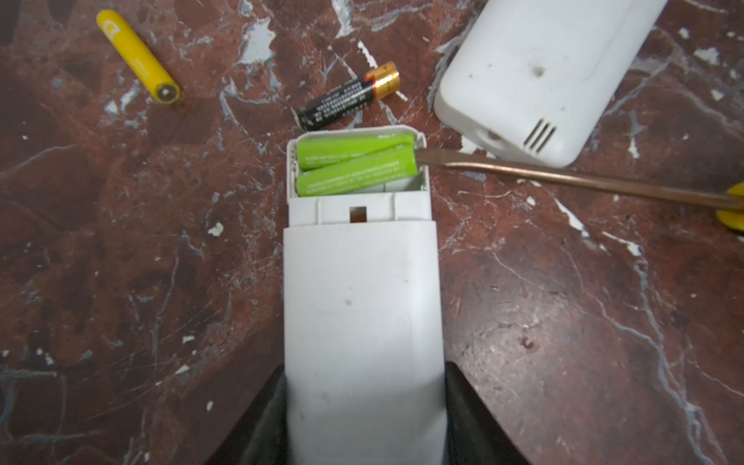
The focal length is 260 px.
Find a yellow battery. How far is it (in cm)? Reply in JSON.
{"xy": [136, 56], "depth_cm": 10.8}
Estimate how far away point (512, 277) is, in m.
0.099
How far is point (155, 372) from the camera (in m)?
0.105
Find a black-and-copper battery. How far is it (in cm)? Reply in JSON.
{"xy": [348, 96], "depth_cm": 9.9}
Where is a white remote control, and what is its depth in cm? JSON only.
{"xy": [362, 301], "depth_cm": 8.4}
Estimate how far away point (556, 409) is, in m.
0.094
